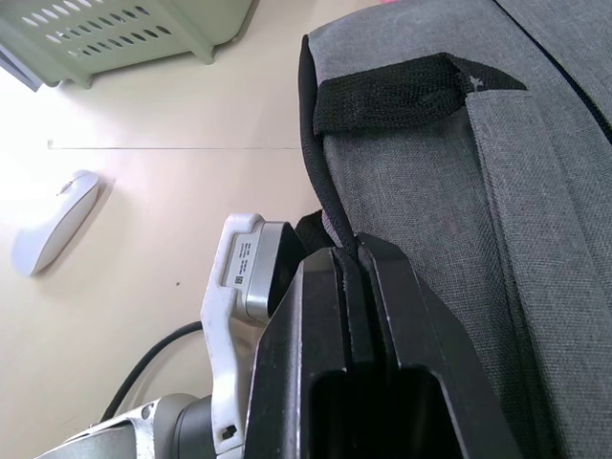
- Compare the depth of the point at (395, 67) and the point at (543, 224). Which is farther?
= point at (395, 67)
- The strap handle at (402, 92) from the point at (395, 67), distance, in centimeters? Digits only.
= 1.1
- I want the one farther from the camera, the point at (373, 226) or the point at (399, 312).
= point at (373, 226)
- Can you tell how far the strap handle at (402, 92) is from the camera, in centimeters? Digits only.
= 12.4
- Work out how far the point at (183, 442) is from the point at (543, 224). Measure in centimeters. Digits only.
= 13.1
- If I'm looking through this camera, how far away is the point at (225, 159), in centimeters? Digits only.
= 30.0
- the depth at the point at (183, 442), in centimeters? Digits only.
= 12.9
